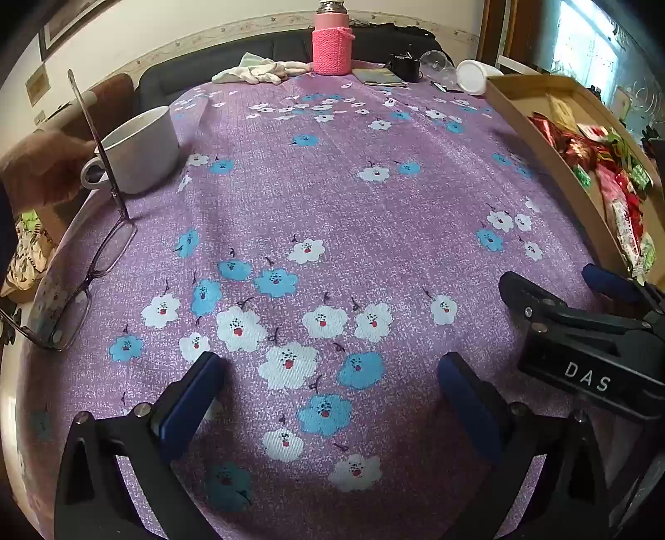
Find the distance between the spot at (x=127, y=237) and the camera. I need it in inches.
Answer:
6.2 inches
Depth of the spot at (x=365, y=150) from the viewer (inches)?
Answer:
8.4 inches
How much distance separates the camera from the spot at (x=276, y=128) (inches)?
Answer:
9.5 inches
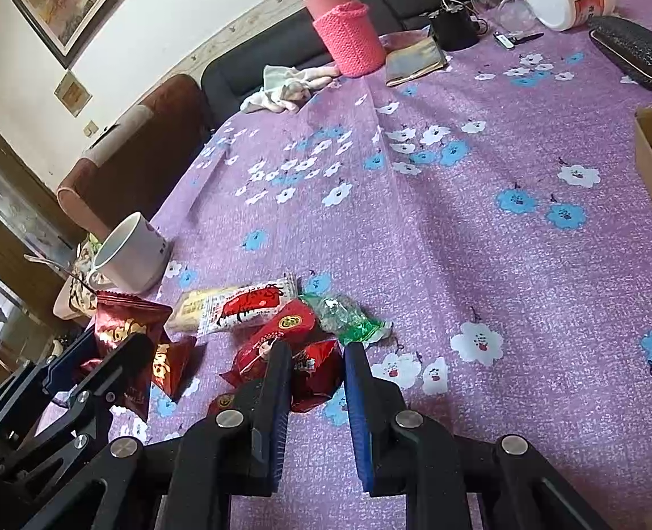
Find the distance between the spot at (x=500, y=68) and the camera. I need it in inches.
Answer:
11.5 inches
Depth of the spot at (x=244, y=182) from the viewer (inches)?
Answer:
16.3 inches
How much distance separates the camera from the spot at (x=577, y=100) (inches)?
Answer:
8.1 inches
